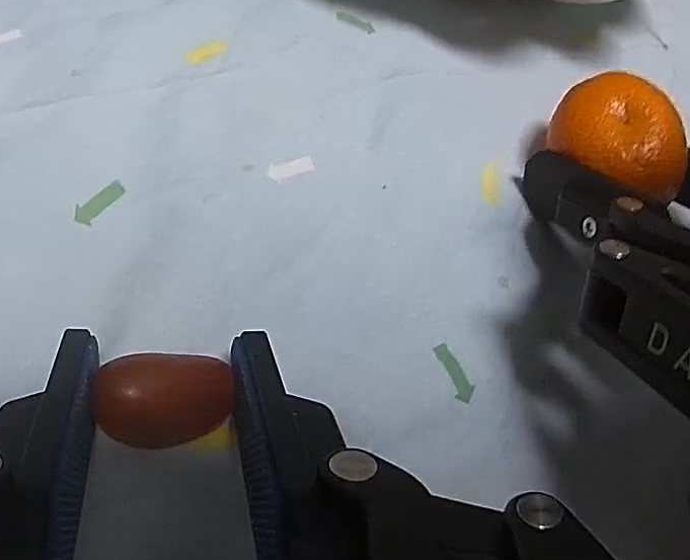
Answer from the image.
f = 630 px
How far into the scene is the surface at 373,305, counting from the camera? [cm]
15 cm
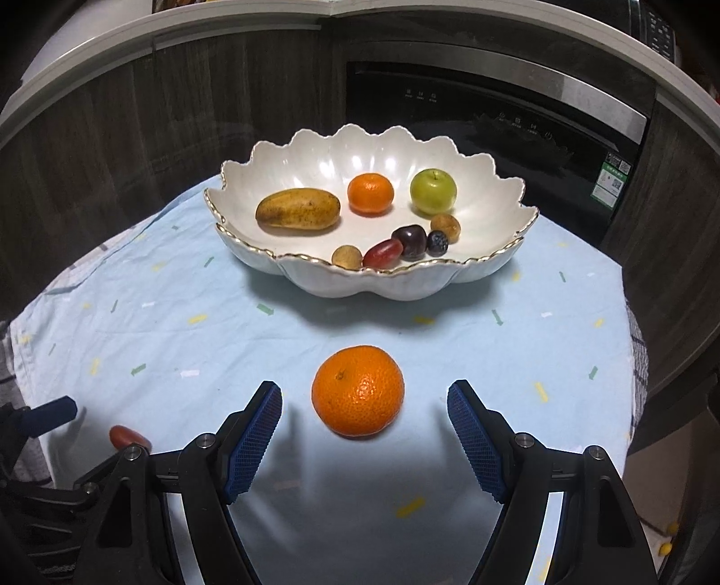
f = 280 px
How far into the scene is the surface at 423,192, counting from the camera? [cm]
24 cm
